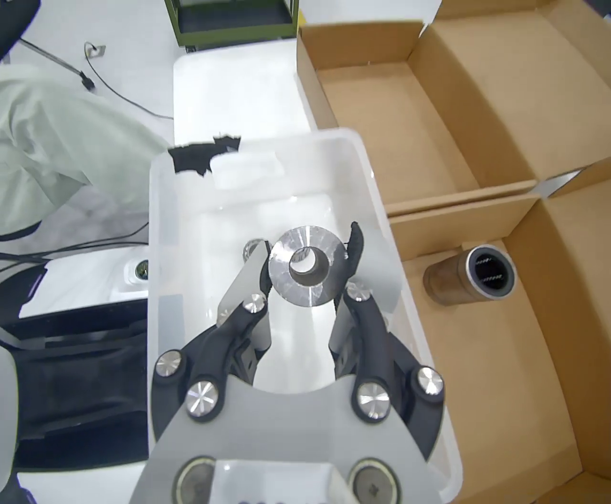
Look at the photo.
Question: Find the depth of the spot at pixel x=173, y=369.
Answer: 2.8 in

Question: What's the camera depth reading for the spot at pixel x=502, y=86?
Answer: 11.1 in

Question: What distance separates the spot at pixel x=250, y=171 from the spot at pixel x=427, y=245?
Answer: 8.5 in

Question: Is the spot at pixel x=250, y=171 or is the spot at pixel x=303, y=51 the farther one from the camera?
Answer: the spot at pixel x=303, y=51

Question: For this image, is the spot at pixel x=427, y=245 less than 5 in away from the camera? Reply YES or NO.
Answer: NO

